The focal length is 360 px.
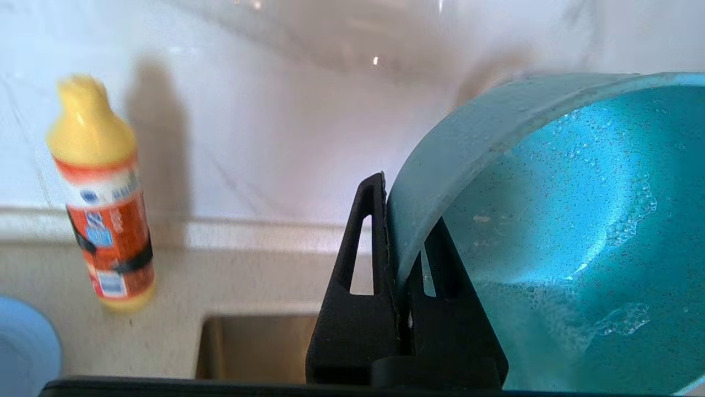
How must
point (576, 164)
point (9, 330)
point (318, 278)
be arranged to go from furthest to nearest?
point (318, 278) > point (9, 330) > point (576, 164)

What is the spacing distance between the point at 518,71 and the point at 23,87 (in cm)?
55.1

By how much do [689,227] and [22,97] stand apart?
1.780 feet

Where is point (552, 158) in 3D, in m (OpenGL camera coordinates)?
(0.087, 0.020, -0.156)

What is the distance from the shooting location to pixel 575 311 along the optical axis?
0.564 feet

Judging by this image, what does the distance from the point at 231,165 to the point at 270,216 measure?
3.71 inches

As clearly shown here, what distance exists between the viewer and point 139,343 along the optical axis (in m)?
0.358

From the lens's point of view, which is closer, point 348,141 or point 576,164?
point 576,164

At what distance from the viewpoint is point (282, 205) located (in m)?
0.500

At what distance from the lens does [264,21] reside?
364mm

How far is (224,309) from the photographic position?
0.413 m

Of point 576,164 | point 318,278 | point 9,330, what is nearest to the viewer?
point 576,164

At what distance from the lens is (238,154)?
444mm

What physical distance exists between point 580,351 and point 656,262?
0.053m

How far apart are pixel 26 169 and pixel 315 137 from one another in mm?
333

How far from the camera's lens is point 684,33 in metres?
0.465

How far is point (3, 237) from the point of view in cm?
42.5

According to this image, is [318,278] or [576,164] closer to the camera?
[576,164]

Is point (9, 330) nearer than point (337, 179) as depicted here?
Yes

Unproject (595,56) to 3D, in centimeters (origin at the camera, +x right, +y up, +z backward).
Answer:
(31.3, 19.0, -45.9)

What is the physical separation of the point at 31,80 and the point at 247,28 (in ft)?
0.734

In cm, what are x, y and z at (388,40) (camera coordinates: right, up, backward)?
(3.9, 18.1, -39.7)

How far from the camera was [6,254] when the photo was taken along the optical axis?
0.414 meters
